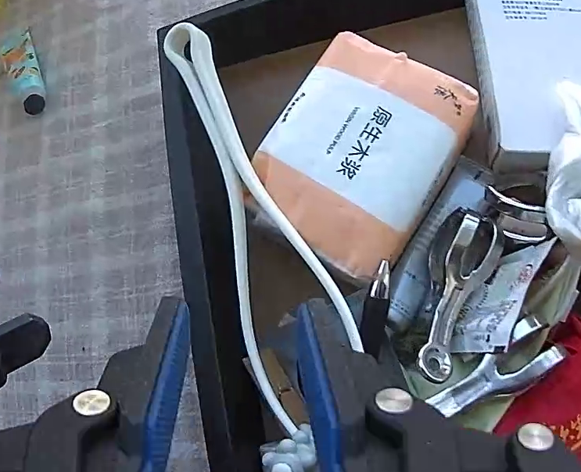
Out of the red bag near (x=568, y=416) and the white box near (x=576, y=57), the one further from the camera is the white box.
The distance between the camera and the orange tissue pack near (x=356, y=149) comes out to two hundred five millimetres.
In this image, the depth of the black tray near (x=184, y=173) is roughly two hundred twenty-three millimetres.
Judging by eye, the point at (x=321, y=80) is two hundred twenty millimetres from the camera.
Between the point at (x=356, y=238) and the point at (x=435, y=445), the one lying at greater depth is the point at (x=356, y=238).
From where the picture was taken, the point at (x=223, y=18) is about two hundred forty-four millimetres away.
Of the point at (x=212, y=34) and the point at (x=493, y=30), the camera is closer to the point at (x=493, y=30).
